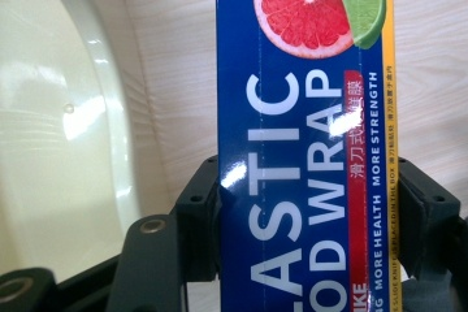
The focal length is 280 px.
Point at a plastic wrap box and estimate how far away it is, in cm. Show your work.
Pixel: (306, 163)
Edge pixels: (219, 157), (397, 154)
Size in pixels = sqrt((397 - 219)**2 + (157 - 154)**2) = 178 px
True size ~ 5.2 cm
Distance = focal length * true size / size in pixels = 280 * 5.2 / 178 = 8.2 cm
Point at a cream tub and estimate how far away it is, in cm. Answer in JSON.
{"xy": [59, 130], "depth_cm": 26.1}
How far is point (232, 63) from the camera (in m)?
0.08
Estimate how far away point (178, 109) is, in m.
0.28
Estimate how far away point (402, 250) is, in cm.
8.1
